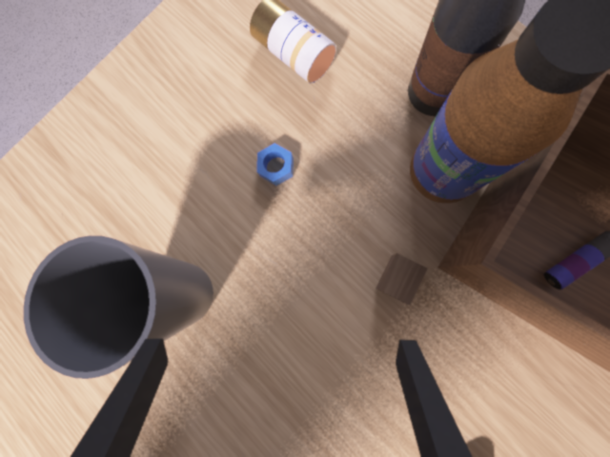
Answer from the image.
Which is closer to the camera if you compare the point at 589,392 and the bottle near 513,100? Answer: The bottle near 513,100, it seems.
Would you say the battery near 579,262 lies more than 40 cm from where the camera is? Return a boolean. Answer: false
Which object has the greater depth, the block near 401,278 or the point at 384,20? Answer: I think the point at 384,20.
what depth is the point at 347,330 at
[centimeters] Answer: Close to 26.0 cm.
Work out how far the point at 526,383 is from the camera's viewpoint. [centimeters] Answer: Approximately 24.4 cm.
